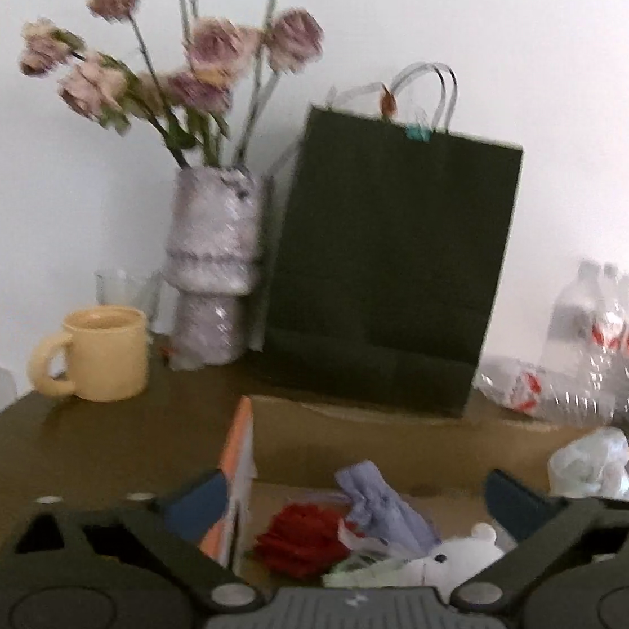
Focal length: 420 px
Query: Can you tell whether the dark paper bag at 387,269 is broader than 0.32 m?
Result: No.
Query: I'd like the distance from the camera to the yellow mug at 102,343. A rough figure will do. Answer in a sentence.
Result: The distance from the camera to the yellow mug at 102,343 is 0.35 m.
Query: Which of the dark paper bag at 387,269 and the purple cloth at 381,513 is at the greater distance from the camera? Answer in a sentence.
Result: Looking at the dark paper bag at 387,269 and the purple cloth at 381,513, the one further back is the dark paper bag.
